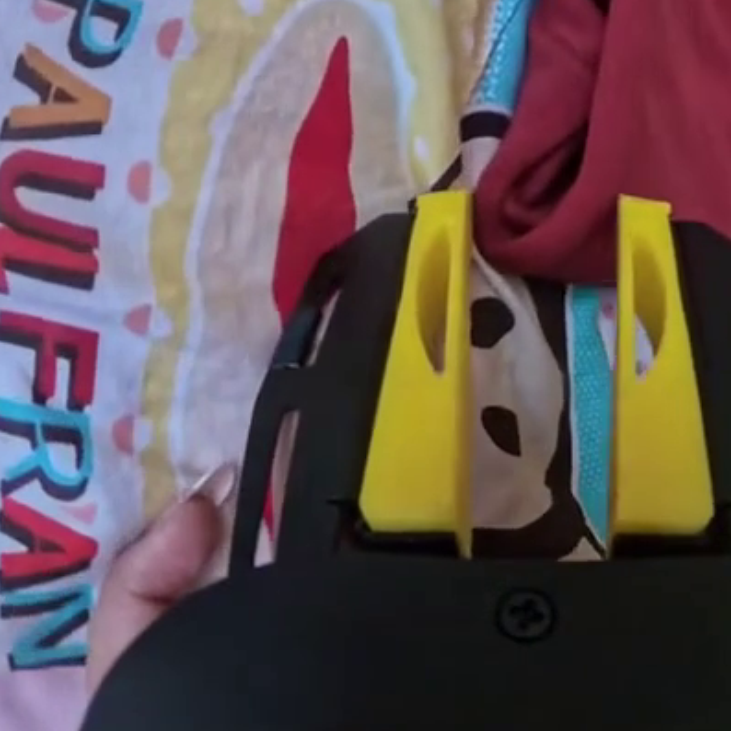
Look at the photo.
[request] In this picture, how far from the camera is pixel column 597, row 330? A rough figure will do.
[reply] 0.22 m
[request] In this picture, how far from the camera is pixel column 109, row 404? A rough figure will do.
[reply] 0.11 m
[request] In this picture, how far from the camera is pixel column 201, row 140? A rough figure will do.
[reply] 0.11 m
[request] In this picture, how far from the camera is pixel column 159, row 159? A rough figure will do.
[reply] 0.11 m
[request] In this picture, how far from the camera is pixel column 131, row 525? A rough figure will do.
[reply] 0.12 m
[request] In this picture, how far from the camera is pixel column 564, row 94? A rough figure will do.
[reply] 0.16 m
